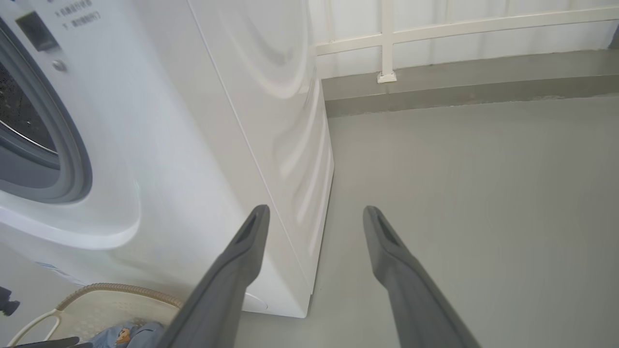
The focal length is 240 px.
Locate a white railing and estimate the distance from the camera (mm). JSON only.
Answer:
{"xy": [386, 39], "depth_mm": 868}

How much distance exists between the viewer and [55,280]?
0.596m

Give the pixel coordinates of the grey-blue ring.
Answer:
(72, 160)

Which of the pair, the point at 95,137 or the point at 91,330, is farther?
the point at 91,330

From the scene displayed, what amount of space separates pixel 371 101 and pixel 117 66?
900mm

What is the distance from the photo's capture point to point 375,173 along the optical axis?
692 millimetres

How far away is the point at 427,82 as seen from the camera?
877 mm

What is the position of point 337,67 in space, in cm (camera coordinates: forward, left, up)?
(105.1, -12.3, 58.1)

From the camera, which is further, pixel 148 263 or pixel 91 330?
pixel 91 330

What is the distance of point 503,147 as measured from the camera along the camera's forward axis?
0.646m

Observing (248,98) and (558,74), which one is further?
(558,74)

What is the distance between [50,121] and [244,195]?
0.190 metres

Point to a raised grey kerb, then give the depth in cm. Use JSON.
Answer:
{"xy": [460, 92], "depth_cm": 82.1}

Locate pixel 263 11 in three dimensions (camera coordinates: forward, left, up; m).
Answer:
(0.270, 0.055, 0.217)

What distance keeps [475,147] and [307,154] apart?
1.766ft

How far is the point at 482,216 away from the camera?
1.640ft

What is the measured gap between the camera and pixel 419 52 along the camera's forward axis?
94.7 centimetres

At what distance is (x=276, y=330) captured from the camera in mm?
419

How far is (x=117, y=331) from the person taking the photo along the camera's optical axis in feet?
1.379

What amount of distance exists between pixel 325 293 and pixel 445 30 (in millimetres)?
966
